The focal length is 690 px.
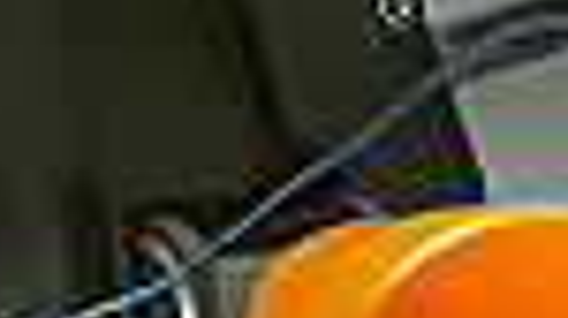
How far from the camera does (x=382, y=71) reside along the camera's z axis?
0.682 metres

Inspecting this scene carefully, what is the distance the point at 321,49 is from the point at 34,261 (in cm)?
33.8

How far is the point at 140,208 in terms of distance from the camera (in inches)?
19.49

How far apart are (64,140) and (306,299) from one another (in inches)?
11.75

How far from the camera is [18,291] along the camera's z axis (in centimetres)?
40.3

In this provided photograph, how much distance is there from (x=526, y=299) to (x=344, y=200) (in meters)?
0.307

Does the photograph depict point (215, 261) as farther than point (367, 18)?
No

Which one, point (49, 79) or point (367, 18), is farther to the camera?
point (367, 18)

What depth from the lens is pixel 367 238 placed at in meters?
0.185

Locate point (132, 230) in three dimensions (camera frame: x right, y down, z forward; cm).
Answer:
(-9.0, 4.3, 40.6)

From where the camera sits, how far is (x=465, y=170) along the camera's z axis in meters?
0.724

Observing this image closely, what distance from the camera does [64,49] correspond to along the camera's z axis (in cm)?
50.9

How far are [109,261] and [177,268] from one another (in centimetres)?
5.2

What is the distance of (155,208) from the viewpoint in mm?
503

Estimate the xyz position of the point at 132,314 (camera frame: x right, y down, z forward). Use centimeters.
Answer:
(-8.9, 9.1, 40.0)

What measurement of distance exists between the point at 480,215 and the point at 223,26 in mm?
475

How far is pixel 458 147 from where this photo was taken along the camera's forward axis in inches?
28.58

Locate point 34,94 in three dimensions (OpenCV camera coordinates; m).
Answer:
(-0.168, -0.043, 0.441)

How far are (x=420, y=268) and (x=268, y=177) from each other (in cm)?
37.1

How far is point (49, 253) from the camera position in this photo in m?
0.418
